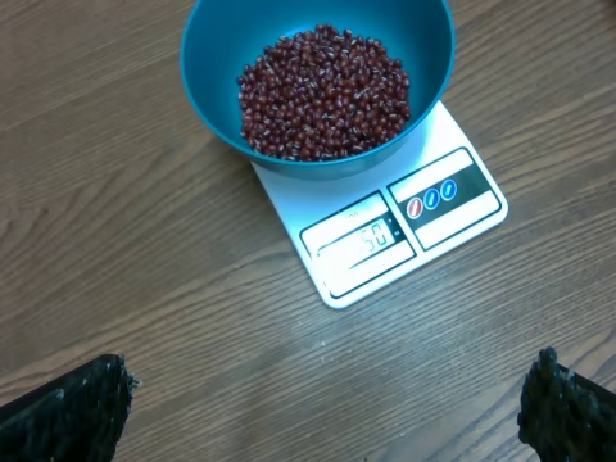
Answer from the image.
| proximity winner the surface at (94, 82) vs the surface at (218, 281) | the surface at (218, 281) |
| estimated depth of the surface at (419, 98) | 28.6 centimetres |
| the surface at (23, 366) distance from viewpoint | 32.3 centimetres |
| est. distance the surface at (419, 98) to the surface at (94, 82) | 29.8 centimetres |
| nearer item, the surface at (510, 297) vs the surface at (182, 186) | the surface at (510, 297) |
